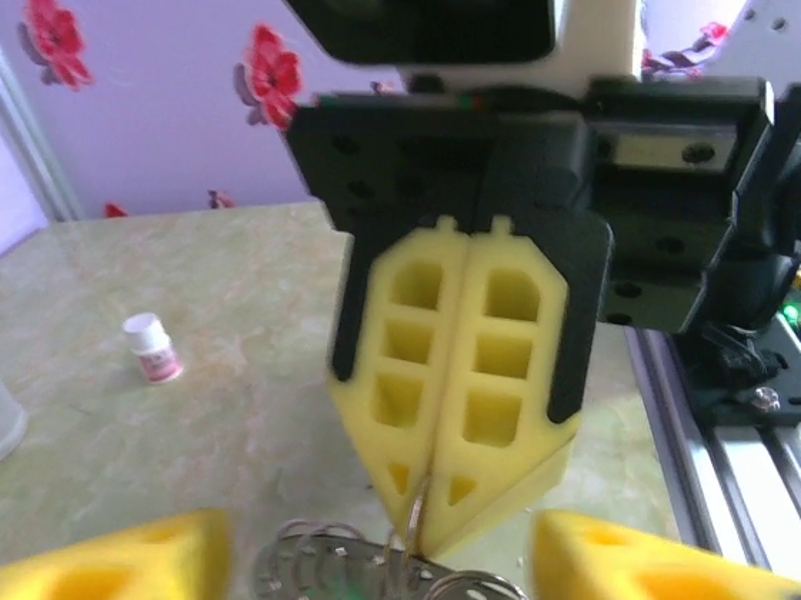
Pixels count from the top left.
Gripper needs to go left or right to reach the small white vial near column 149, row 340?

left

What forward distance along the gripper's pointing direction separates the fingertips from the small white vial near column 149, row 340? [centimeters] Digits only.

28.7

